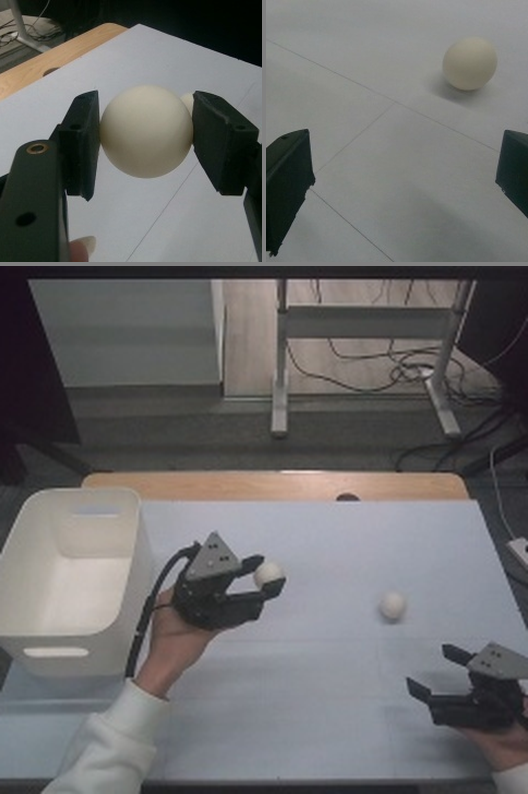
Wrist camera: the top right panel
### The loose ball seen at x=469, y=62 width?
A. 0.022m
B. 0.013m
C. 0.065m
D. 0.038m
D.

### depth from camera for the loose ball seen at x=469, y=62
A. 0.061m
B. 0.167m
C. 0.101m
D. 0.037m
B.

